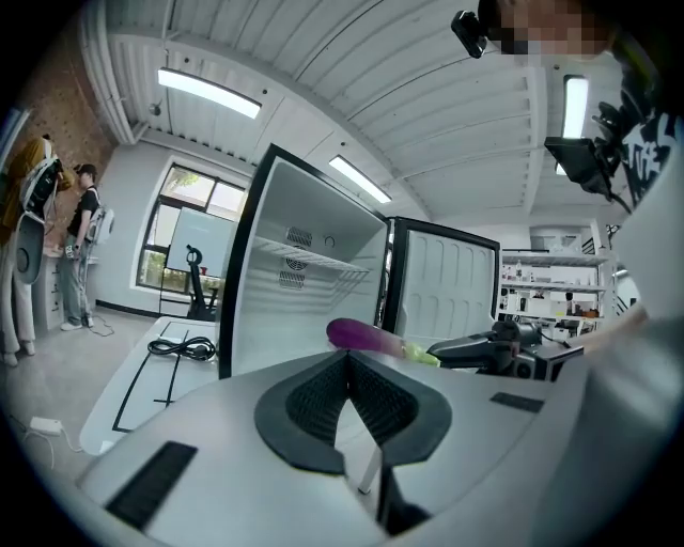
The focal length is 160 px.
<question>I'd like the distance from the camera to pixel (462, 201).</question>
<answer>2.55m.</answer>
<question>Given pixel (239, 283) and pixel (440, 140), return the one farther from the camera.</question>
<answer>Pixel (440, 140).</answer>
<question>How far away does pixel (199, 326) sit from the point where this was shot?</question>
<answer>0.48m.</answer>
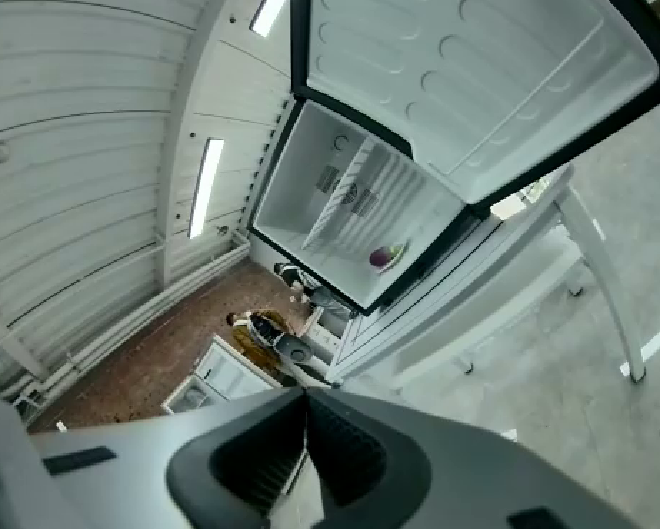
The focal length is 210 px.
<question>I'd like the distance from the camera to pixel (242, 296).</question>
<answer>3.56m.</answer>
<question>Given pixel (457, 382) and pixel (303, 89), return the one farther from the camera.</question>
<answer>Pixel (457, 382).</answer>
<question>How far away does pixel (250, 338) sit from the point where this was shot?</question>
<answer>2.12m.</answer>
